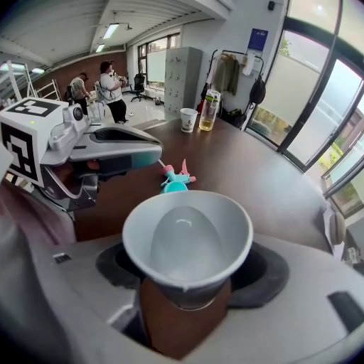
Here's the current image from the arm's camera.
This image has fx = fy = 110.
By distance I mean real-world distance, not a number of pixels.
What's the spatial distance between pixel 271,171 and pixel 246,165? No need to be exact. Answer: 12 cm
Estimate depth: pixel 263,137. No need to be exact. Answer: 196 cm
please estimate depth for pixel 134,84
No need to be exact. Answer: 365 cm
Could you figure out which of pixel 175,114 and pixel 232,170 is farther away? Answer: Pixel 175,114
